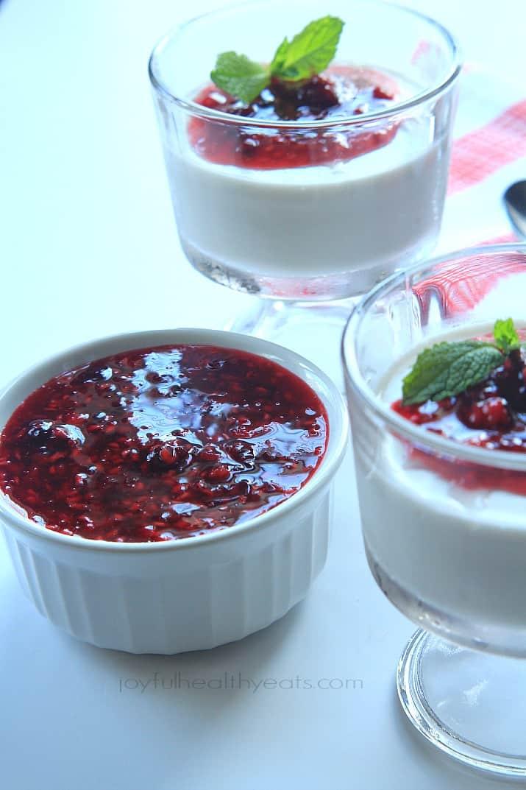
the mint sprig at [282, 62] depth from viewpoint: 20.3in
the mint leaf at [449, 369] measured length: 1.0in
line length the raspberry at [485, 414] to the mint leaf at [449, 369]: 0.6in
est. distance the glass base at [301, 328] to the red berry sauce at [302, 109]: 3.4in
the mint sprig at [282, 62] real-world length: 1.6in
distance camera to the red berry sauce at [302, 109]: 19.9in
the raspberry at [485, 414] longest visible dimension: 0.5in
